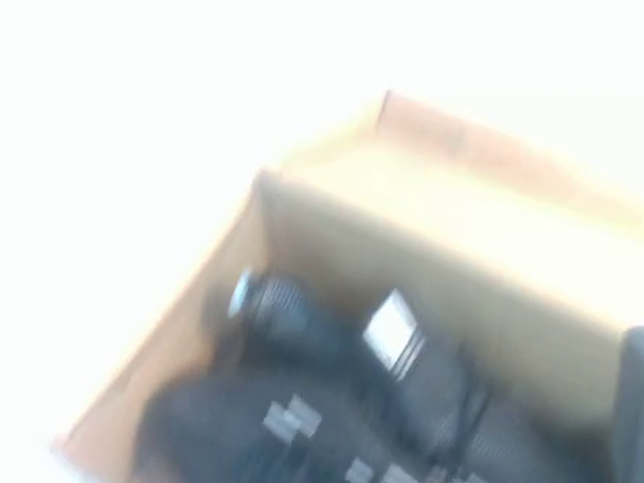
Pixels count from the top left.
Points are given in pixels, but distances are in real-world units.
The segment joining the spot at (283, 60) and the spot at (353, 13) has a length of 0.094 m.
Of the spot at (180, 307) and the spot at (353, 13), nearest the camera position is the spot at (180, 307).
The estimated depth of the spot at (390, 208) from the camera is 0.579 m.
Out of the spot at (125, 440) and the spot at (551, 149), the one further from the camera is the spot at (551, 149).
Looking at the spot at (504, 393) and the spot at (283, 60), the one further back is the spot at (283, 60).
